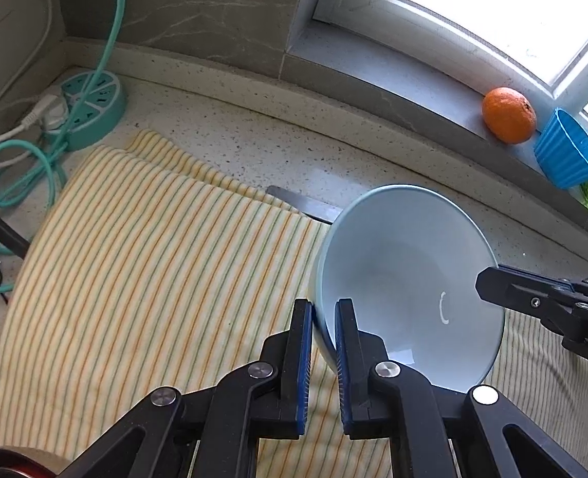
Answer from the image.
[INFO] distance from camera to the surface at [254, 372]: 81mm.
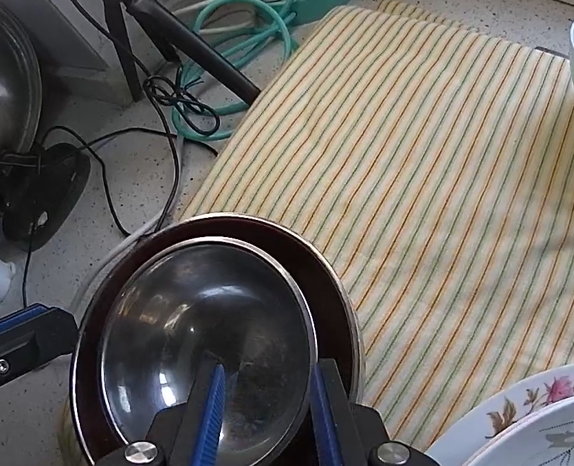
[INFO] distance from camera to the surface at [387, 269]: 236mm.
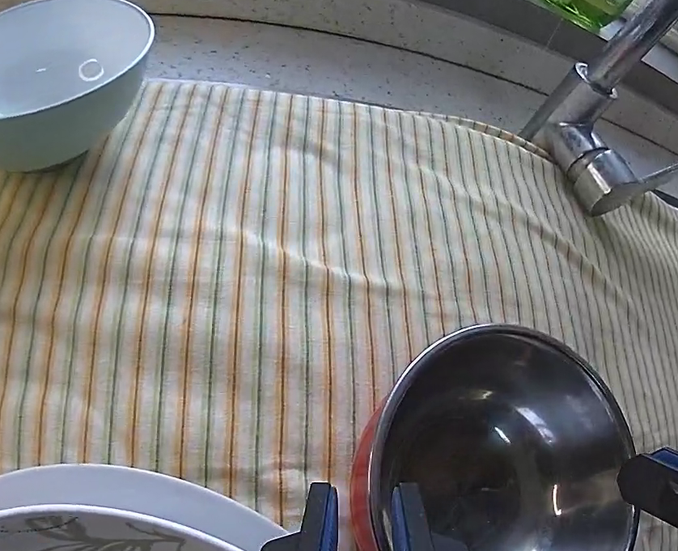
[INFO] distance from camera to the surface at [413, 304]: 228mm.
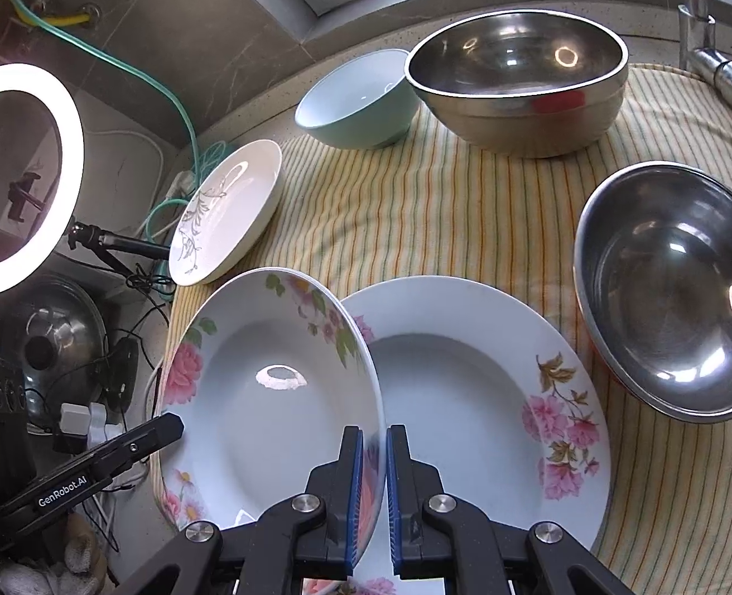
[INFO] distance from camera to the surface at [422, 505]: 72mm.
